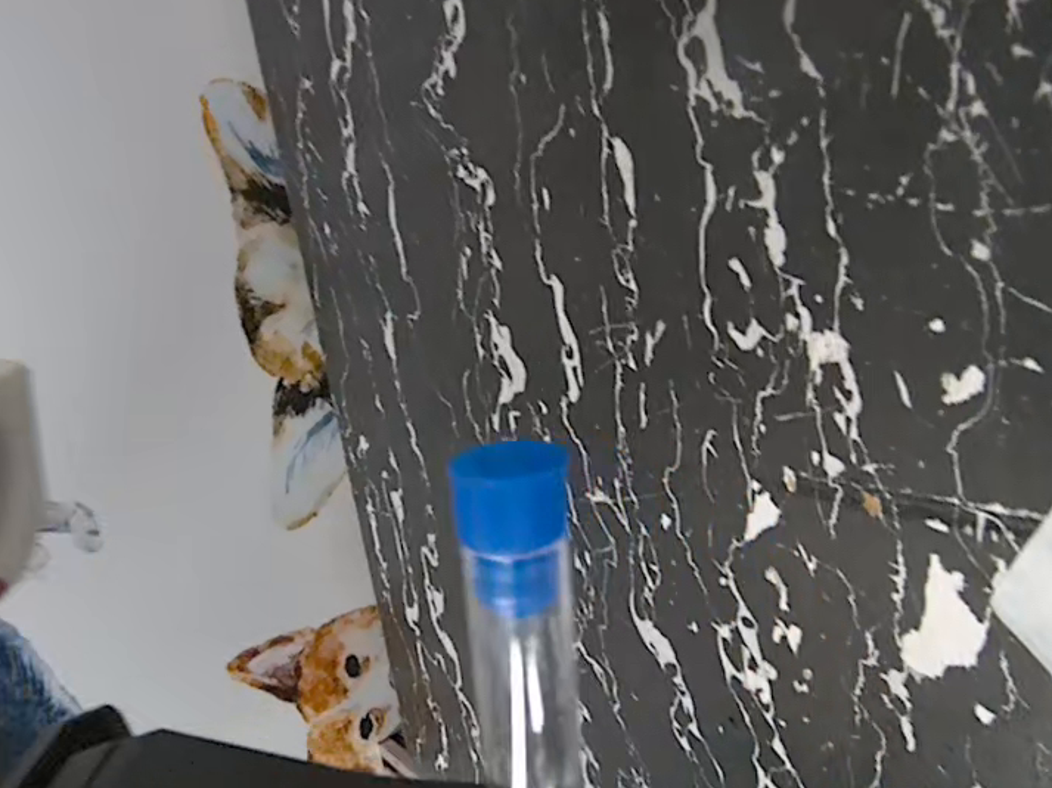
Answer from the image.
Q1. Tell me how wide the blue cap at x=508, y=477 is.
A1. 1.5 centimetres

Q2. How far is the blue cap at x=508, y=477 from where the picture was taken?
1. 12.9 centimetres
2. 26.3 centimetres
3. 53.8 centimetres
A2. 1.

